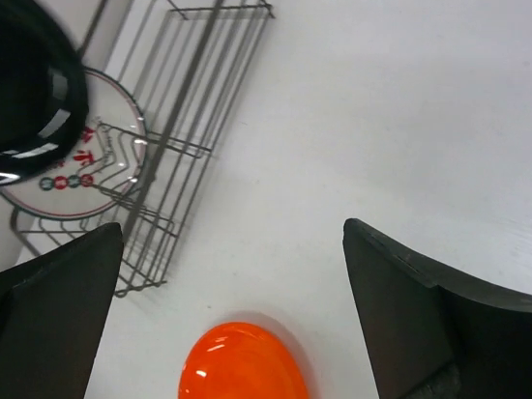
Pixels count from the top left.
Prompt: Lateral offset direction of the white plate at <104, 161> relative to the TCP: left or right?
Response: left

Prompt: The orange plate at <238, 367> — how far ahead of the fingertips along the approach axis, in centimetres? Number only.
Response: 1.6

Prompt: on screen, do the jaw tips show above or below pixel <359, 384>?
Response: above

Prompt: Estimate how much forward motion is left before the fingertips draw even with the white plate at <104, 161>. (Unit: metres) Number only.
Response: 0.273

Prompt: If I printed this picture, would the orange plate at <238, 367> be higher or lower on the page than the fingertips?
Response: lower

